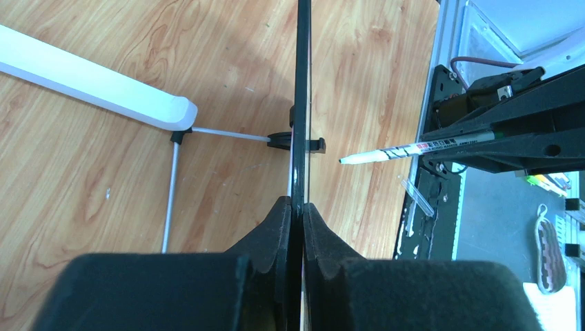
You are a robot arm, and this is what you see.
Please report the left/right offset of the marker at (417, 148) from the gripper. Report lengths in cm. 9.5 to the right
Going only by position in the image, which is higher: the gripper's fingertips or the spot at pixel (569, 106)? the spot at pixel (569, 106)
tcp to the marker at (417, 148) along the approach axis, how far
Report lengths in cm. 8.5
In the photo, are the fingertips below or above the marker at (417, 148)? below
